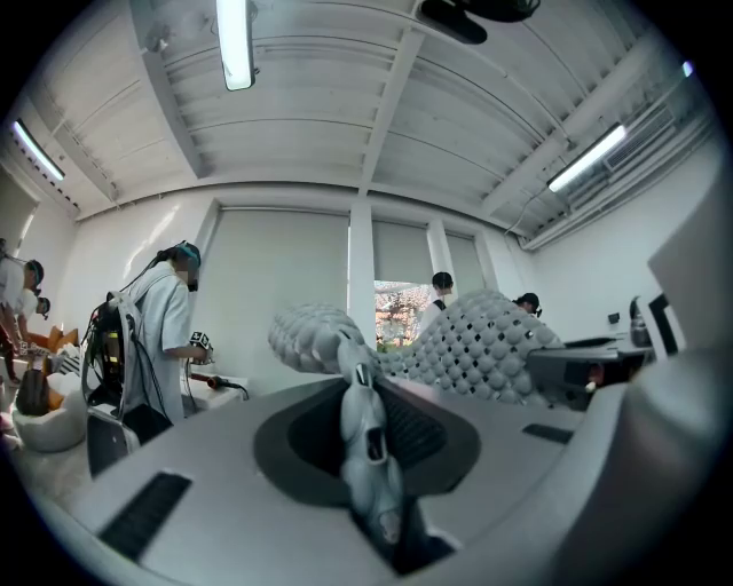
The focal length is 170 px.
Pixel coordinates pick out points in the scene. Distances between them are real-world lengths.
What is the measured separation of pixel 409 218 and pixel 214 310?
2.304m

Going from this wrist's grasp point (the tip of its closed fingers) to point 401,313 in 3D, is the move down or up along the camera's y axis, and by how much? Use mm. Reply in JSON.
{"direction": "down", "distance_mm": 160}

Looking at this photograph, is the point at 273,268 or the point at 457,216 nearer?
the point at 273,268

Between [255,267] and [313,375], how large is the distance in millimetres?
1135

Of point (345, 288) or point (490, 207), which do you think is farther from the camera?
point (490, 207)

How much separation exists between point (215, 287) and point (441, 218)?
2606 millimetres

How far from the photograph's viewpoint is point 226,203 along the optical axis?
1.489m

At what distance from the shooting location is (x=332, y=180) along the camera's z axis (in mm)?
1576

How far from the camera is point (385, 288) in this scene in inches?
68.67

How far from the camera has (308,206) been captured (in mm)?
1739

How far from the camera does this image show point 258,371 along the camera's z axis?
49.40 inches

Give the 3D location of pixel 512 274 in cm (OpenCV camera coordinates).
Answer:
(214.9, -26.3, 209.0)

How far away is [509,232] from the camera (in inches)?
93.39

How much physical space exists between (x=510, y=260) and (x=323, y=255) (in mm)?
2656

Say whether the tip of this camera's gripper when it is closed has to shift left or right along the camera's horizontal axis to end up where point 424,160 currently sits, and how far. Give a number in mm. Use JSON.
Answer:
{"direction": "right", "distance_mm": 607}

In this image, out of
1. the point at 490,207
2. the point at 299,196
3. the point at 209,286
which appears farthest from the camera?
the point at 490,207

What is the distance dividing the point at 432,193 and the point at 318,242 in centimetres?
143.1

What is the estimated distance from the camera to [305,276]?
1.574 metres

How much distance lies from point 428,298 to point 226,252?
218.3 cm

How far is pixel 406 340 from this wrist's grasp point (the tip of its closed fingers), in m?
1.648

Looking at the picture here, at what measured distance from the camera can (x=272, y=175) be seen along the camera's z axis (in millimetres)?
1414

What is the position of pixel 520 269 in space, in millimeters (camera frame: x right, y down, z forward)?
(2434, -354, 2184)

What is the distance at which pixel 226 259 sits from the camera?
1420 millimetres

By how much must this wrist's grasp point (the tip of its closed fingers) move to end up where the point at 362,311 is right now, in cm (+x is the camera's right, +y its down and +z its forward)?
(-3.9, 11.9, 136.9)

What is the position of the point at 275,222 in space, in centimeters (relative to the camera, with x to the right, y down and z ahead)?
(-96.1, -73.8, 164.2)

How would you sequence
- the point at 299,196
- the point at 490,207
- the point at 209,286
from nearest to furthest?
the point at 209,286 < the point at 299,196 < the point at 490,207

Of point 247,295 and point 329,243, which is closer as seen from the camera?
point 247,295
